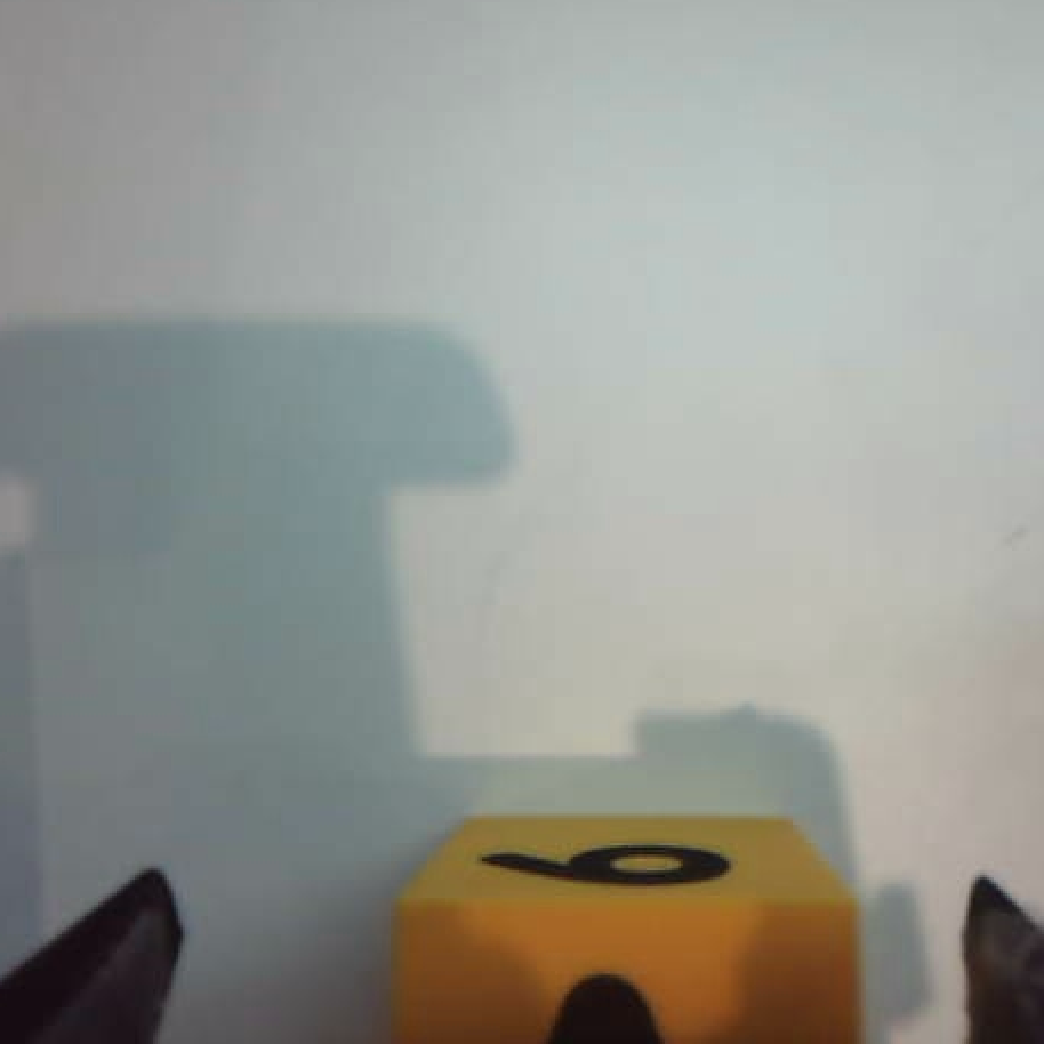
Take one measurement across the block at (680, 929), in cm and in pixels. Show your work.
Real size ≈ 4.9 cm
Endpoints: (394, 929), (855, 929)
Apparent size = 855 − 394 = 461 px
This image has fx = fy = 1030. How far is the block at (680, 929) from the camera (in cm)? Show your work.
Distance from the camera = focal length × real size / apparent size = 1030 × 4.9 / 461 = 10.9 cm
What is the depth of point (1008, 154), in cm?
18.0
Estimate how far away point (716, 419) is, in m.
0.171
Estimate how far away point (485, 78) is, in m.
0.179
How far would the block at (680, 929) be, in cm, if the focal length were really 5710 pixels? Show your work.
Distance from the camera = focal length × real size / apparent size = 5710 × 4.9 / 461 = 60.7 cm
